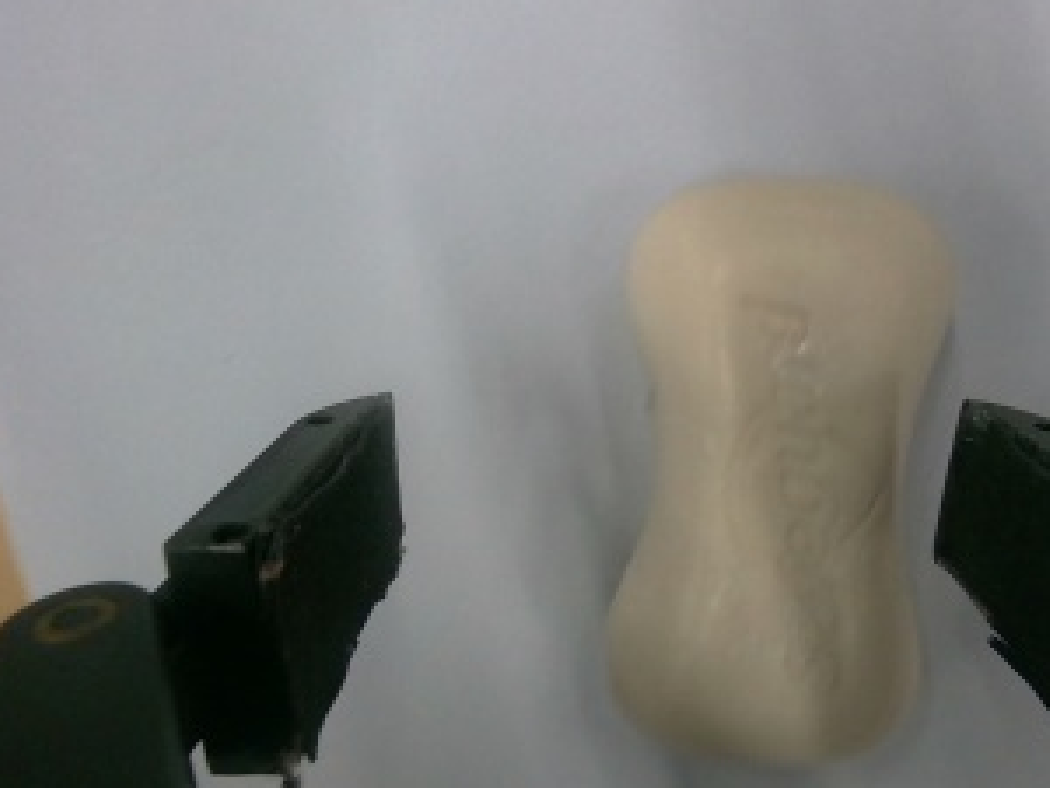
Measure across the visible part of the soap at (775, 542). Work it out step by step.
True span ~ 9.1 cm
Edge pixels: (762, 760), (797, 180)
Span in the image = sqrt((797 - 762)**2 + (760 - 180)**2) = 581 px
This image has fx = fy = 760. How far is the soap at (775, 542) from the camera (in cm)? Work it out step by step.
Distance = focal length * true span / span in the image = 760 * 9.1 / 581 = 11.9 cm
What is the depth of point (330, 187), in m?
0.139
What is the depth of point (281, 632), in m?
0.067
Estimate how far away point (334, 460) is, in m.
0.081
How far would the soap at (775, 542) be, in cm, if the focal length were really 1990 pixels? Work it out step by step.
Distance = focal length * true span / span in the image = 1990 * 9.1 / 581 = 31.2 cm
